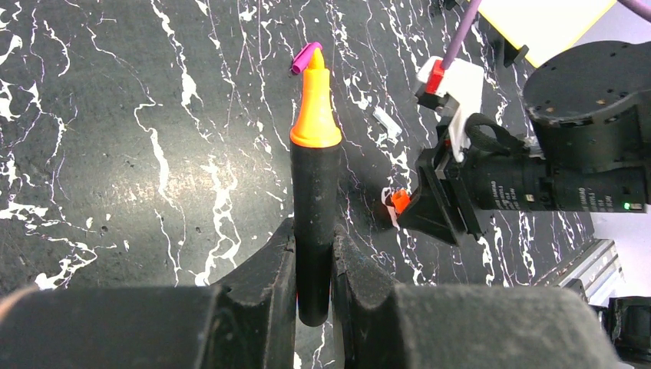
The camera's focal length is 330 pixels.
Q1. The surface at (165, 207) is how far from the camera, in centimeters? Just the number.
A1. 25.5

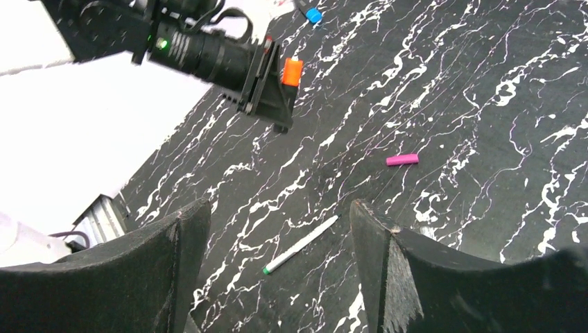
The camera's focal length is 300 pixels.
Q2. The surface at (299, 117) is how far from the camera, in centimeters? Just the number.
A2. 54.7

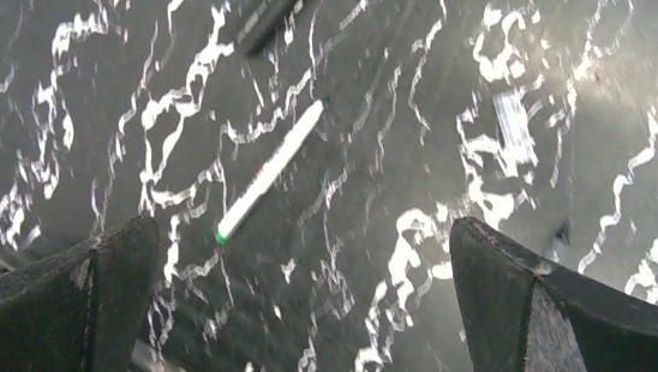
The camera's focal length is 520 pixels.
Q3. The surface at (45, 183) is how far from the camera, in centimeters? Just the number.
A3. 45.5

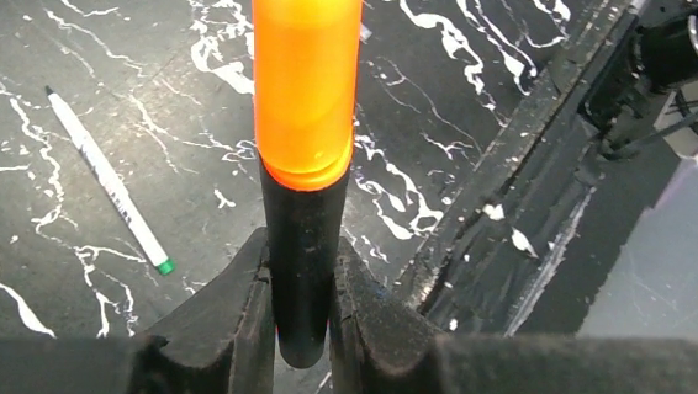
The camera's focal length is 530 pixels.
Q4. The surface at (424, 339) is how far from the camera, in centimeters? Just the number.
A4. 7.8

